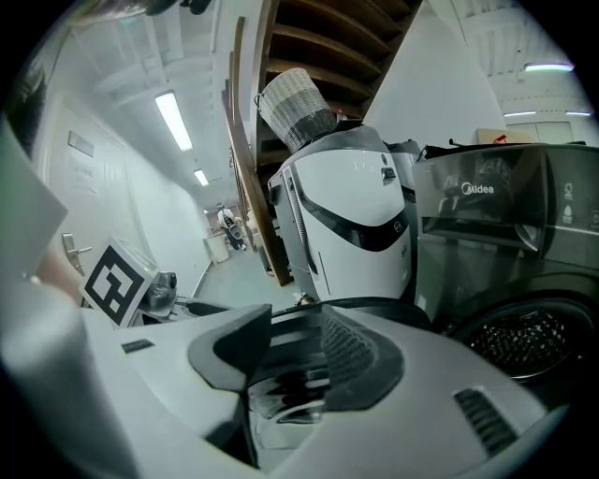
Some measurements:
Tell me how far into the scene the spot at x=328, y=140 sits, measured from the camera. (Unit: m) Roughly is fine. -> Around 0.47 m.
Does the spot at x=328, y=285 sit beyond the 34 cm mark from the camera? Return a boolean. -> True
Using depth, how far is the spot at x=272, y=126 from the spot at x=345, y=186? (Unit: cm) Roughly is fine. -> Roughly 65 cm.
